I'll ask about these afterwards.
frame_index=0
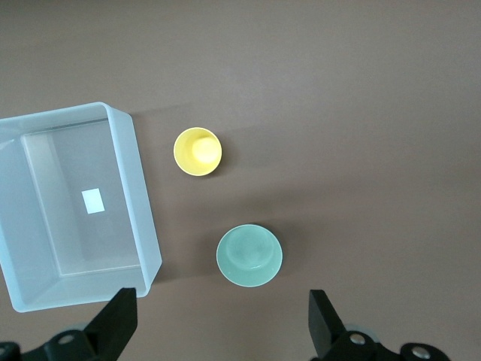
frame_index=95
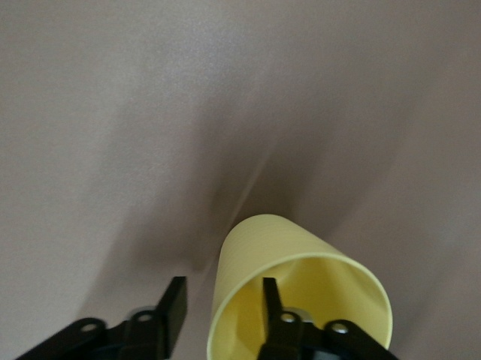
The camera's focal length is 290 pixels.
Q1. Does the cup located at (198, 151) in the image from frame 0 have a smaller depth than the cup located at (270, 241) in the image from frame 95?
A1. no

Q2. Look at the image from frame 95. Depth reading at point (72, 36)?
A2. about 16.4 cm

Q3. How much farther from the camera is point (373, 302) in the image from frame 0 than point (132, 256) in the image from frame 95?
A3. 37.2 cm

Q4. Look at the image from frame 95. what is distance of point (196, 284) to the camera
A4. about 20.8 cm

